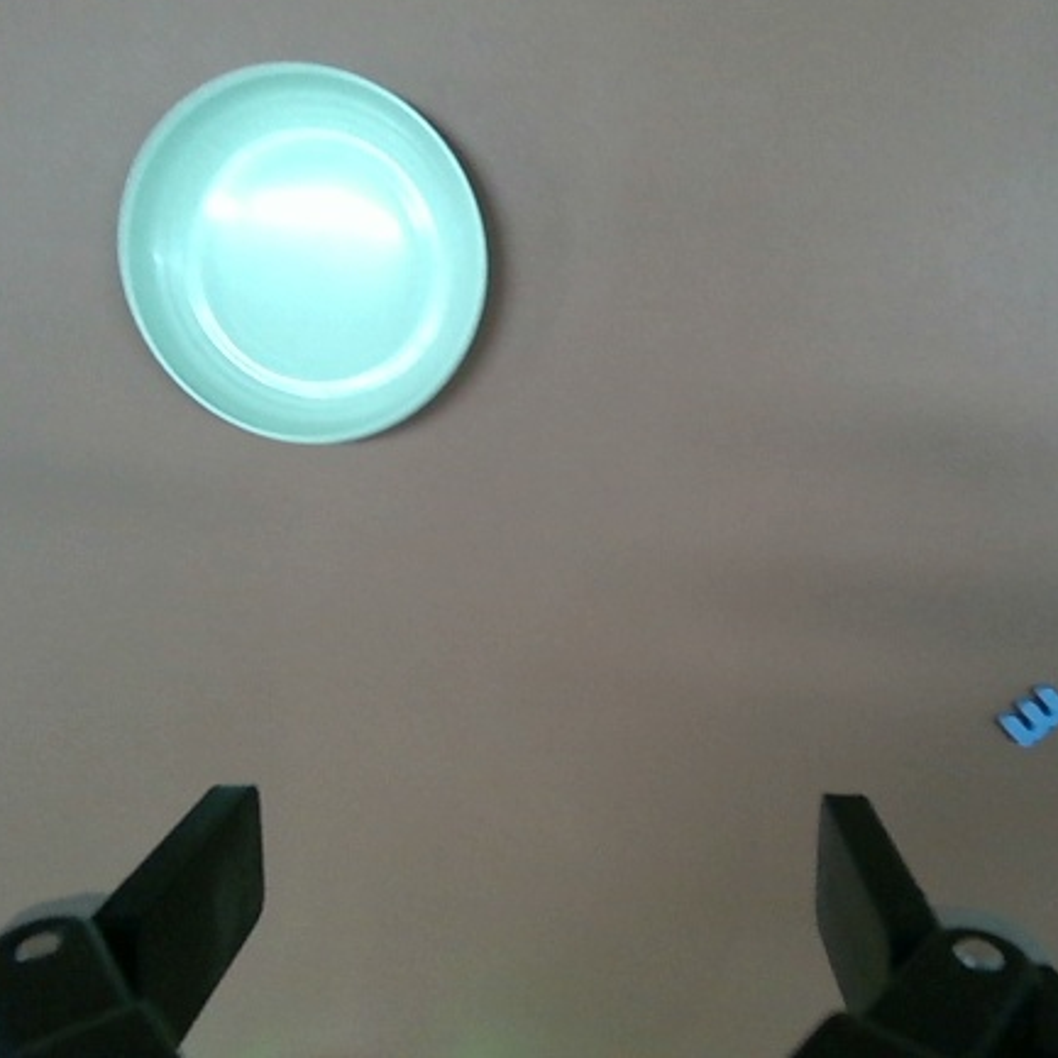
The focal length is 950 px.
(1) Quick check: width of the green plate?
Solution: 0.201 metres.
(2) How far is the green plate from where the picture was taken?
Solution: 0.528 metres.
